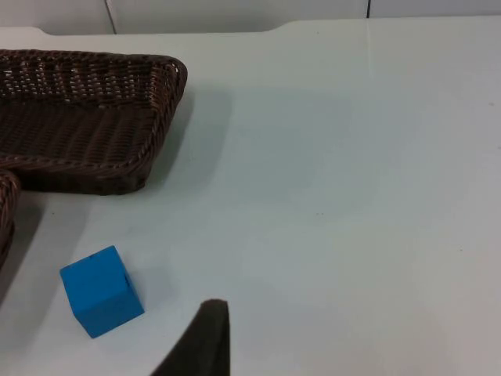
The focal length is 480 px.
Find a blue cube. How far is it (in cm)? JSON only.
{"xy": [103, 299], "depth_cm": 38.7}
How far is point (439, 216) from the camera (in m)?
0.472
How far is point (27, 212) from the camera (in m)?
0.518
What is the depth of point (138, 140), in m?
0.557
